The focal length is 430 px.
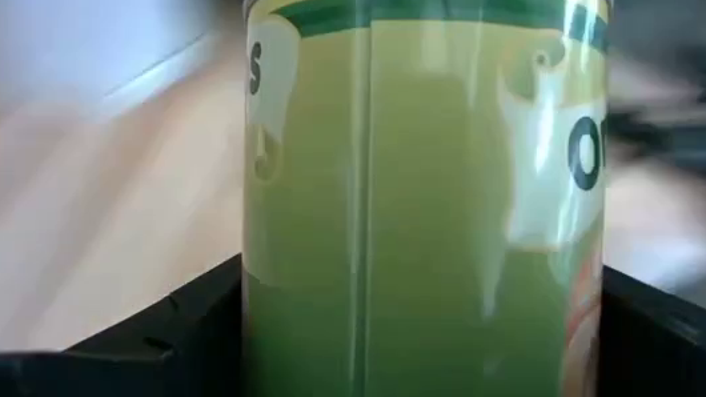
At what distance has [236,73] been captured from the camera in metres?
0.350

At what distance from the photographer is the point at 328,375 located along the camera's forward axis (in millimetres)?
65

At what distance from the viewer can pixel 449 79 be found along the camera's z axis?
2.36 inches

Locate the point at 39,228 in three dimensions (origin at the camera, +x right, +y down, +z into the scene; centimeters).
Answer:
(-17.1, 1.6, 24.4)

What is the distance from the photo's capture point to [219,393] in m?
0.074

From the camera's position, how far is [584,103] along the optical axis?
65 millimetres

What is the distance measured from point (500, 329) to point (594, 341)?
22 millimetres

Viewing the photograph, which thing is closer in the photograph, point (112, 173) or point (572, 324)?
point (572, 324)

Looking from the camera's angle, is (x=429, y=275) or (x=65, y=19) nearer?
(x=429, y=275)

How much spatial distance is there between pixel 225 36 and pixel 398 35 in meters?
0.352

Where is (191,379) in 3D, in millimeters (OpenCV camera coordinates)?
(-24, 27, 66)

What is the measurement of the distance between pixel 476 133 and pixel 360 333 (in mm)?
33

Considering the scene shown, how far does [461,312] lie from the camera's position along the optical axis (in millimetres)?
61

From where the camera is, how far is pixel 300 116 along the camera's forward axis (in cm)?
6.6

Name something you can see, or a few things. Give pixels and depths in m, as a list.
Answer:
- green-labelled cylindrical tin can [425, 181]: 0.061 m

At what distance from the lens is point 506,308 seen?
61 mm

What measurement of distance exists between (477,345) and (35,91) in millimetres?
337

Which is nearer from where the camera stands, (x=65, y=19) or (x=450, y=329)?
(x=450, y=329)
